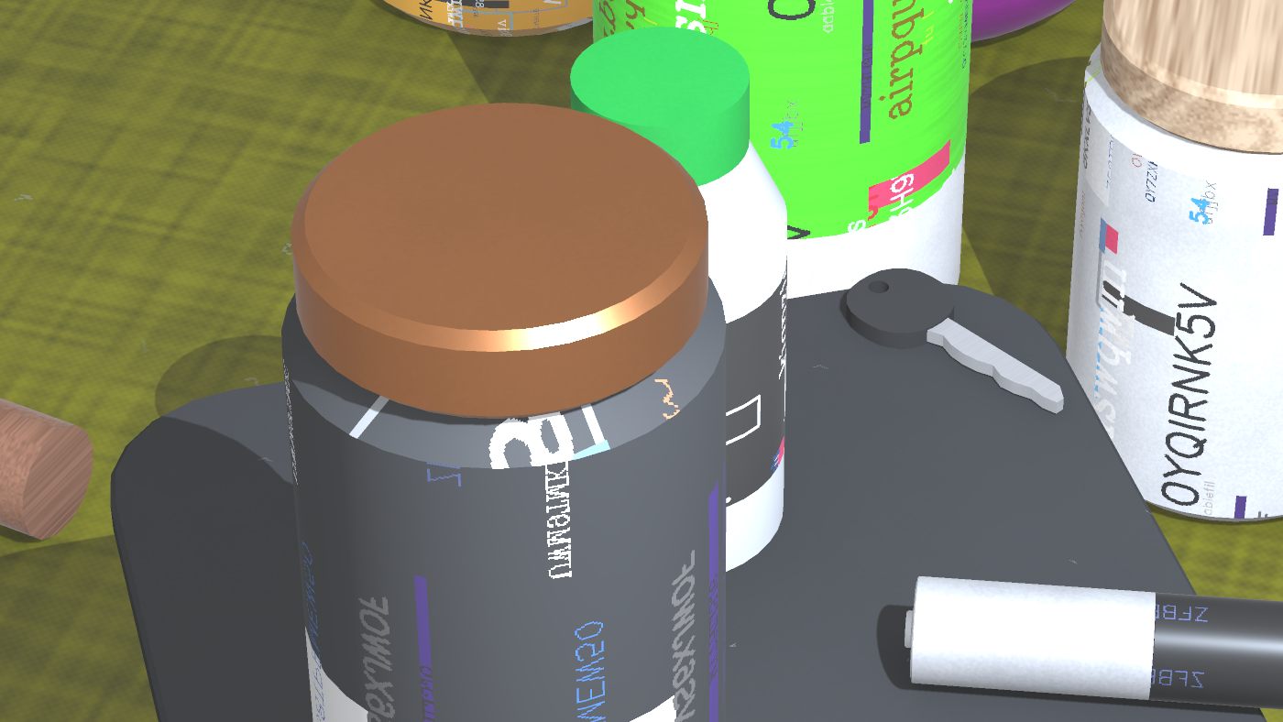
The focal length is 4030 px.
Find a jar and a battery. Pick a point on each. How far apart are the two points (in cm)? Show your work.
Jar: at (508, 425), depth ≈ 54.5 cm
Battery: at (1096, 642), depth ≈ 67.8 cm
Offset across the image ≈ 10.2 cm
Depth offset = 67.8 − 54.5 = 13.3 cm
Distance = √(offset across the image² + depth offset²) = √(10.2² + 13.3²) = 16.8 cm
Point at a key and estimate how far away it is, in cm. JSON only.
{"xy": [930, 319], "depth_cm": 76.8}
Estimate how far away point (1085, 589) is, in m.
0.685
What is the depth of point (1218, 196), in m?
0.845
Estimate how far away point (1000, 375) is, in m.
0.755
